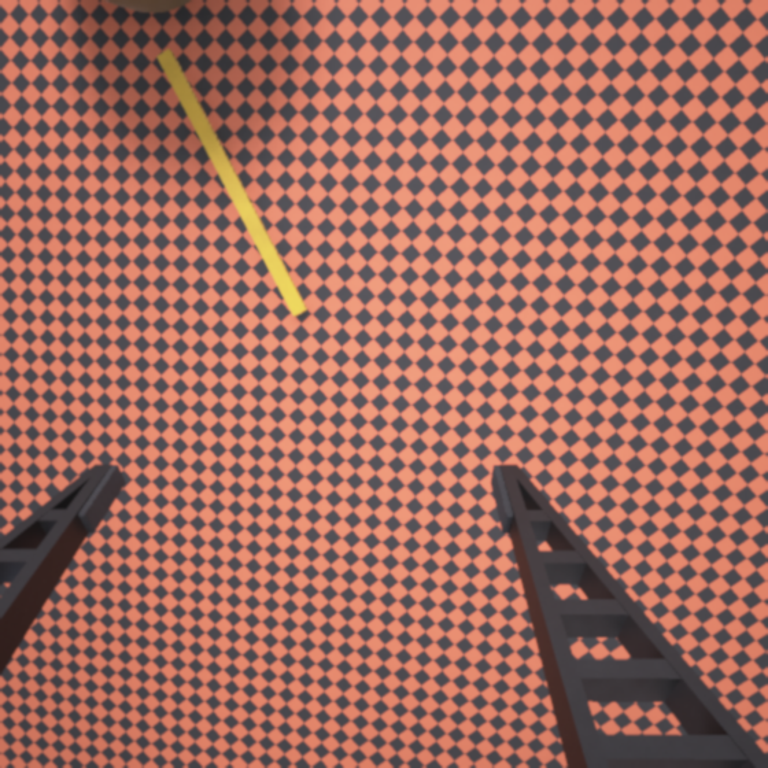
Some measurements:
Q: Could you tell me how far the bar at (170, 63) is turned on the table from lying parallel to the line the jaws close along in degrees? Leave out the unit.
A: 63
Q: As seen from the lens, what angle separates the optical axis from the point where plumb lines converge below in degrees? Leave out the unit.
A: 9
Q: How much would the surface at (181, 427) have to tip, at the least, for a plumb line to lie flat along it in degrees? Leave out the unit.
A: 90
